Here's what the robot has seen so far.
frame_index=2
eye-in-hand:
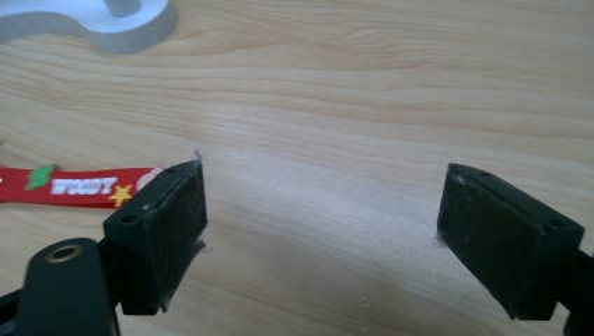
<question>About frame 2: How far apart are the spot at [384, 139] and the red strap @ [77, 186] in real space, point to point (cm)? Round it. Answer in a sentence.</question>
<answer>The estimated distance from the red strap @ [77, 186] to the spot at [384, 139] is 15 cm.</answer>
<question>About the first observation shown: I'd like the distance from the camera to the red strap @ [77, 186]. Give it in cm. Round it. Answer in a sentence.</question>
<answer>The range from the camera to the red strap @ [77, 186] is 14 cm.</answer>
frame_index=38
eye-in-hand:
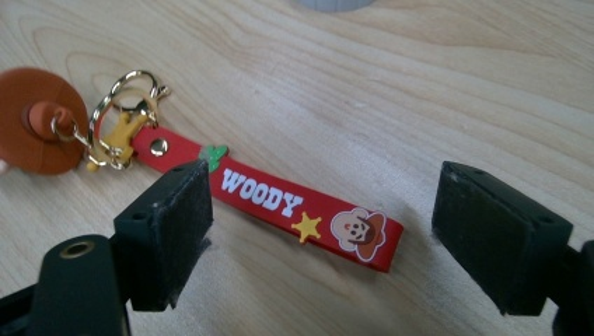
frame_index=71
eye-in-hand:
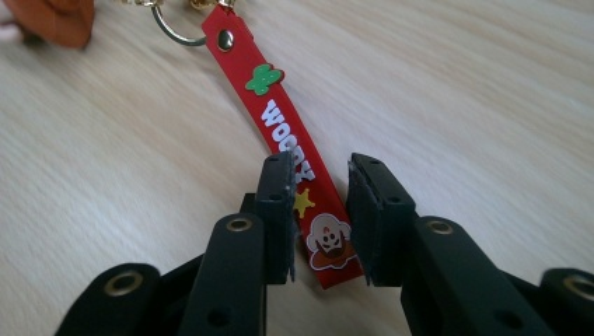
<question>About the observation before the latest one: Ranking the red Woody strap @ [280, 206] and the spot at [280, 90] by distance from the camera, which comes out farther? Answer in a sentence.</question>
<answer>Of the red Woody strap @ [280, 206] and the spot at [280, 90], the camera is farther from the spot at [280, 90].</answer>
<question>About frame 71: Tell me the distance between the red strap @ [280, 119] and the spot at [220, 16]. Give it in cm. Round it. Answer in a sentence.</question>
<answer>The real-world distance between the red strap @ [280, 119] and the spot at [220, 16] is approximately 5 cm.</answer>
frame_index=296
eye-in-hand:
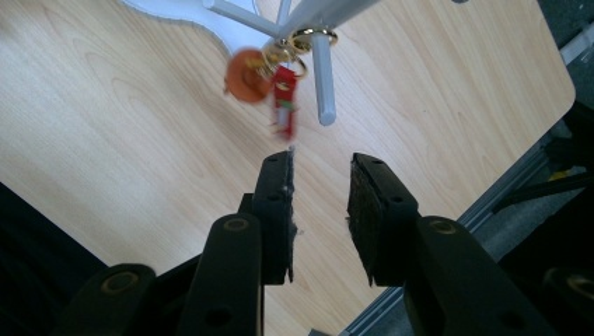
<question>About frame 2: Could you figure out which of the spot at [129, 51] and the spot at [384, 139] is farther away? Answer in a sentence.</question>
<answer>Given the spot at [129, 51] and the spot at [384, 139], the farther one from the lens is the spot at [129, 51].</answer>
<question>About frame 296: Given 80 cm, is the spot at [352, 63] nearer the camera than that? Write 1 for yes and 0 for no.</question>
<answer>1</answer>
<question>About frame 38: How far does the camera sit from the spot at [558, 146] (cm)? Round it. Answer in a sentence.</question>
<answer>The spot at [558, 146] has a depth from the camera of 12 cm.</answer>
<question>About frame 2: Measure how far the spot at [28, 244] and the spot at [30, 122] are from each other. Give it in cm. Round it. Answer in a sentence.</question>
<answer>The direct distance between the spot at [28, 244] and the spot at [30, 122] works out to 7 cm.</answer>
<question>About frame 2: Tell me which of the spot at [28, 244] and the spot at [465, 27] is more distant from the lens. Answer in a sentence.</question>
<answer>Between the spot at [28, 244] and the spot at [465, 27], the more distant from the lens is the spot at [465, 27].</answer>
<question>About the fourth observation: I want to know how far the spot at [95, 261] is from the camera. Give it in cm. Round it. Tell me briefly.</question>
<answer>The scene depth at the spot at [95, 261] is 33 cm.</answer>
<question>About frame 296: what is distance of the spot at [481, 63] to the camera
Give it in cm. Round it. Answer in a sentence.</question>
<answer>The z-distance from the camera to the spot at [481, 63] is 39 cm.</answer>
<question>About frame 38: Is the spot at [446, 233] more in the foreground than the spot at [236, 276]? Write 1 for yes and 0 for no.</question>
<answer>1</answer>
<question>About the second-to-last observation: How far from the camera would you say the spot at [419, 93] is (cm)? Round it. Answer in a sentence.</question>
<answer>Looking through the camera, the spot at [419, 93] is about 14 cm away.</answer>
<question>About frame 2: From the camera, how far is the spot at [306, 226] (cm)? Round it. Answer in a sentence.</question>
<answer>The z-distance from the camera to the spot at [306, 226] is 13 cm.</answer>
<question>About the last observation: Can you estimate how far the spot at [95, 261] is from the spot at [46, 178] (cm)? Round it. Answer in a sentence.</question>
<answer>The Euclidean distance from the spot at [46, 178] to the spot at [95, 261] measures 10 cm.</answer>
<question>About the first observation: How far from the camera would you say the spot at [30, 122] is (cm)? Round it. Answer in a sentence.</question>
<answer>Along the camera's viewing axis, the spot at [30, 122] is 17 cm out.</answer>
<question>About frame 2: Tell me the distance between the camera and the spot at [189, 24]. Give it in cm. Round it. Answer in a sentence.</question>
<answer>Looking through the camera, the spot at [189, 24] is about 20 cm away.</answer>
